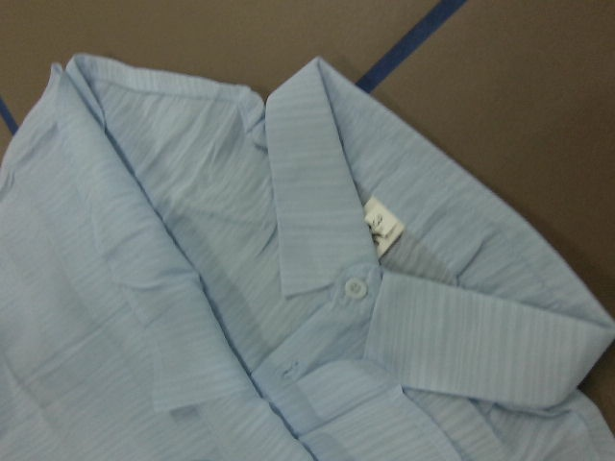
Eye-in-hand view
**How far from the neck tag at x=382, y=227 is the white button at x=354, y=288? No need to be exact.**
38 millimeters

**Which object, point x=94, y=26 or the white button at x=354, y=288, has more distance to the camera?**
point x=94, y=26

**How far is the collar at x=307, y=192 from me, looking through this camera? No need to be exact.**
254 millimeters

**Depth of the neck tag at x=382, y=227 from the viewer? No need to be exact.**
241 millimeters

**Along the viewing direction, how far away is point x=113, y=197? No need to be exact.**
304 millimeters

